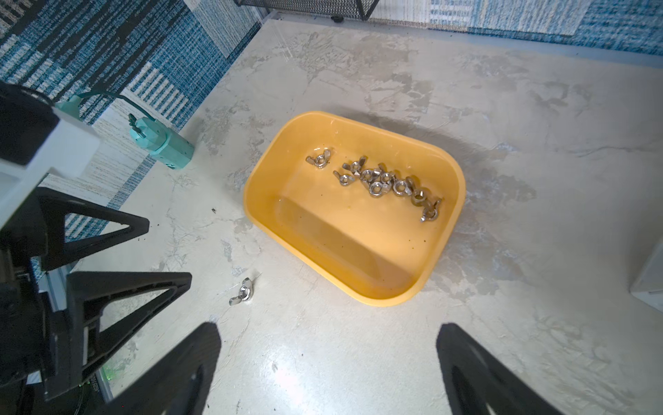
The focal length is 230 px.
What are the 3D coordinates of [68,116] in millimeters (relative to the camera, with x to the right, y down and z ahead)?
(-154, -49, 139)

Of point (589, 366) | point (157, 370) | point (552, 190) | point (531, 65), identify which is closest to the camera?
point (157, 370)

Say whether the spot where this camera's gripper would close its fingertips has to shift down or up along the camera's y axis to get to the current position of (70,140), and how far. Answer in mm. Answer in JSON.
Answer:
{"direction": "up", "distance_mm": 86}

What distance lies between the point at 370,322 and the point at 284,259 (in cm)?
13.9

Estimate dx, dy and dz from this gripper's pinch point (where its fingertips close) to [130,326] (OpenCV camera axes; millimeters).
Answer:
(-136, 27, 65)

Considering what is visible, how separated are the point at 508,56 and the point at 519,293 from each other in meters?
0.299

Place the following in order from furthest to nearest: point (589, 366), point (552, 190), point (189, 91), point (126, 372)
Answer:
point (189, 91)
point (126, 372)
point (552, 190)
point (589, 366)

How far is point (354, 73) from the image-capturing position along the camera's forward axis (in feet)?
1.378

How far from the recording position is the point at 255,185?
32.8 centimetres

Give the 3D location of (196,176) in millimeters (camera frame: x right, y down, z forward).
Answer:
(-262, -54, 470)

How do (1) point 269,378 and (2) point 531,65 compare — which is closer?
(1) point 269,378

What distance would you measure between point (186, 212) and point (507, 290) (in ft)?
1.629

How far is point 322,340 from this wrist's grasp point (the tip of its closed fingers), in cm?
20.7

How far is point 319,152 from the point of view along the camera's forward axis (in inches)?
14.91

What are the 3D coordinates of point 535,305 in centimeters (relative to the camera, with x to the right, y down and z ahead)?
(19.9, 8.9, 22.2)

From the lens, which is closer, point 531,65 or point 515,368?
point 515,368

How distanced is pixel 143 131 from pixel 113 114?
0.525 feet

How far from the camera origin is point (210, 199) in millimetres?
431

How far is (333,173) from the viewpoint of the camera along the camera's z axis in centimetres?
34.4

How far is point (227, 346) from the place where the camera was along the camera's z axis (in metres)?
0.315

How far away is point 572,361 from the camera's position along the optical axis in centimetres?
20.1

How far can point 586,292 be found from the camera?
214 mm

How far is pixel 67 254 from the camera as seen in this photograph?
15.1cm

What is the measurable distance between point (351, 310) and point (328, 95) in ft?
1.102

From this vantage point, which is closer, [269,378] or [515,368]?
[515,368]

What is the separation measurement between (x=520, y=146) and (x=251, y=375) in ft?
1.377

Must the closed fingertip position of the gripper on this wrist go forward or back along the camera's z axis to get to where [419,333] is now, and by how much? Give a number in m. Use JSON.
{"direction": "forward", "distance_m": 0.151}
